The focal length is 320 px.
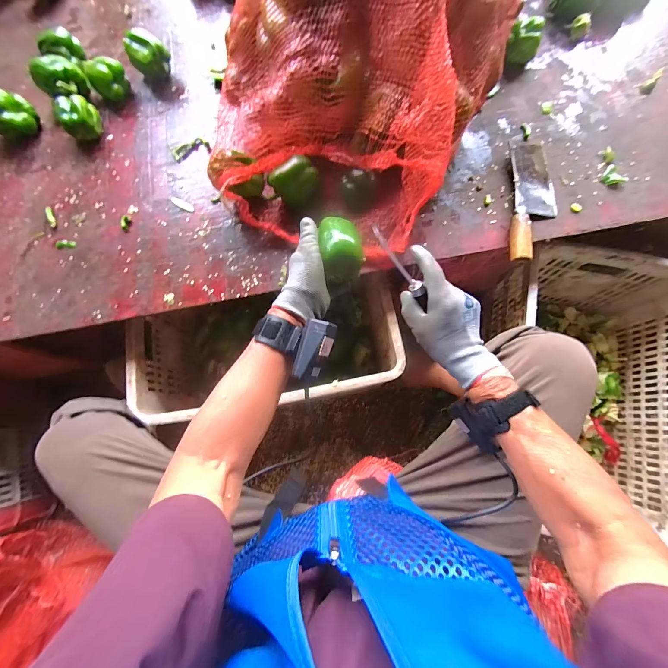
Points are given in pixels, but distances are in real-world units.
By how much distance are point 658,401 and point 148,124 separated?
1.20 meters

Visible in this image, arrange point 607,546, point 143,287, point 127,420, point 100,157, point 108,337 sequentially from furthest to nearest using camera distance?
point 108,337, point 100,157, point 143,287, point 127,420, point 607,546

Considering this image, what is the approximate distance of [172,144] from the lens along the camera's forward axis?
64.0 cm

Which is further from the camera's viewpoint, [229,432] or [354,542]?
[229,432]

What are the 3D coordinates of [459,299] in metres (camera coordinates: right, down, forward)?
(0.145, -0.040, 0.370)

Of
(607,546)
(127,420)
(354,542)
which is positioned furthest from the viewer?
(127,420)

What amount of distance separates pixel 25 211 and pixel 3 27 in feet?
1.66

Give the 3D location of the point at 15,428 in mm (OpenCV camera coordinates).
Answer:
(-756, 225, 757)

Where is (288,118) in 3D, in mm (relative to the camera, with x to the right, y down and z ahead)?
(-72, -338, 500)

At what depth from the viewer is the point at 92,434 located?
0.47 metres

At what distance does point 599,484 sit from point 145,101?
981 mm

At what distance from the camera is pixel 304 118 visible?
1.660 ft

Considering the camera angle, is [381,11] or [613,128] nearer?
[381,11]

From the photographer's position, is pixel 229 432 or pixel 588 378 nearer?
pixel 229 432

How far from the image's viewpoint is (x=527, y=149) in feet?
1.96

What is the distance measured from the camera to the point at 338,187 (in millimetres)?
582

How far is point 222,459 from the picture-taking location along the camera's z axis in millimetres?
316

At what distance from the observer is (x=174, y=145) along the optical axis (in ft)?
2.09

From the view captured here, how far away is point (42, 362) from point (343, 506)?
879mm

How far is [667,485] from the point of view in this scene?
611 millimetres

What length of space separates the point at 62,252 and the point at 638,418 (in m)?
1.22

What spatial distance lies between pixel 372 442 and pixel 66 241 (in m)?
0.77

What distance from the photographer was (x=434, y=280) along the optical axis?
0.37 m
